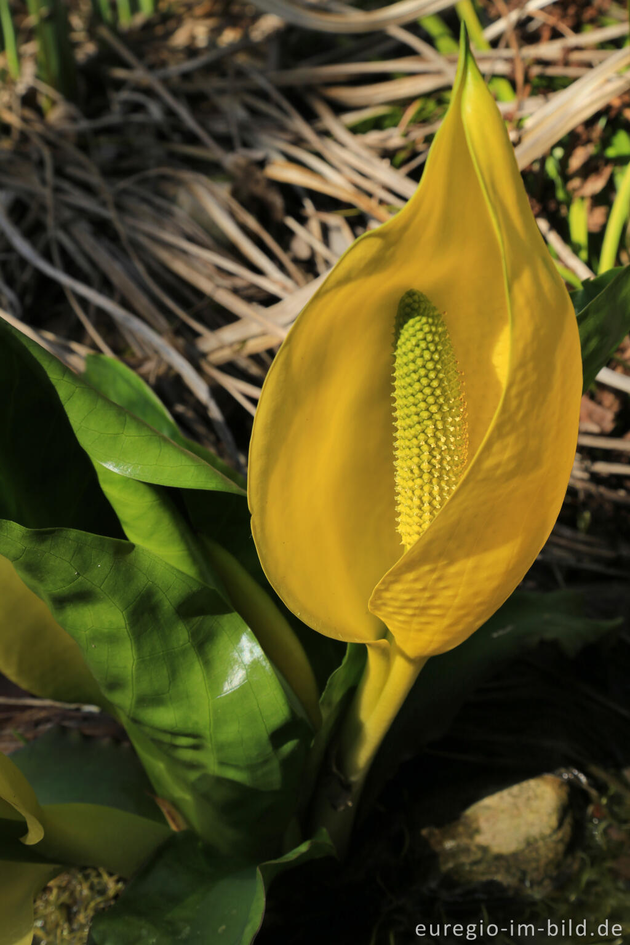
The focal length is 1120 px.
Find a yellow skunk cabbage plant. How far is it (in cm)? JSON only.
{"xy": [418, 422], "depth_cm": 39.4}
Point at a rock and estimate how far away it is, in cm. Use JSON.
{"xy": [508, 837], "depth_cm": 50.8}
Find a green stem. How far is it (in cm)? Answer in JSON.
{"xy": [365, 734], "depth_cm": 46.1}
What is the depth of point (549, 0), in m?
0.700
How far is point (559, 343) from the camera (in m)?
0.364
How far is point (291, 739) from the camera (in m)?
0.438
